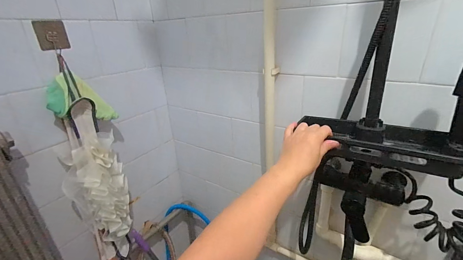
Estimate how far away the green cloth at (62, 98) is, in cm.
60.1
